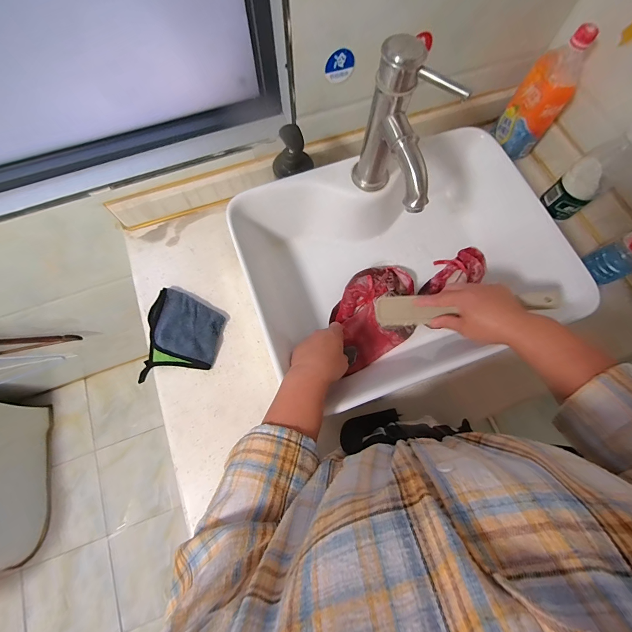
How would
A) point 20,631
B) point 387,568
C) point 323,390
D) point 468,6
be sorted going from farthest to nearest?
point 20,631 → point 468,6 → point 323,390 → point 387,568

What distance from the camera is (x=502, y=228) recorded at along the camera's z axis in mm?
516

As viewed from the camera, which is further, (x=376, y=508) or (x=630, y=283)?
(x=630, y=283)

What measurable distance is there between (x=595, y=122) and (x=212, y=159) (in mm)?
709

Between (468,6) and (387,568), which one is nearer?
(387,568)

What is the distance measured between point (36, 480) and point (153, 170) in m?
1.182

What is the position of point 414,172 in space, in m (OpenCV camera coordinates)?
(0.115, -0.168, 0.357)

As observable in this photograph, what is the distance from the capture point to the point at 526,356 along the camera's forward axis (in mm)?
346

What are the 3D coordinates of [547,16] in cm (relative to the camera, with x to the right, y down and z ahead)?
(40.9, -52.7, 53.8)

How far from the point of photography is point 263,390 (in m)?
0.512

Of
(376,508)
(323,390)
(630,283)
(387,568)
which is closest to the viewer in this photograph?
(387,568)

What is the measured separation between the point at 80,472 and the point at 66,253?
895 millimetres

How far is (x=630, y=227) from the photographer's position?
1.855 ft

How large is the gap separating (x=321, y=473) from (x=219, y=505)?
102 millimetres

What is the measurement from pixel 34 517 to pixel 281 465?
1.265 m

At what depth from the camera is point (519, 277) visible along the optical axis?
51.6 cm

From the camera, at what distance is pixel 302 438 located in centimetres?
32.5

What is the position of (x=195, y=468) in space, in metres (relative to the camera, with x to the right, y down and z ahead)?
(-0.188, 0.238, 0.477)

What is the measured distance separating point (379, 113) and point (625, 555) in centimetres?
43.2

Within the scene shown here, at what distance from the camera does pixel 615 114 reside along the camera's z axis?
0.539 m

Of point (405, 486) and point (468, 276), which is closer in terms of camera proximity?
point (405, 486)

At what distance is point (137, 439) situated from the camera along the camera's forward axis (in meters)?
1.230

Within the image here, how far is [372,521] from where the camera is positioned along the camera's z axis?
0.190 m
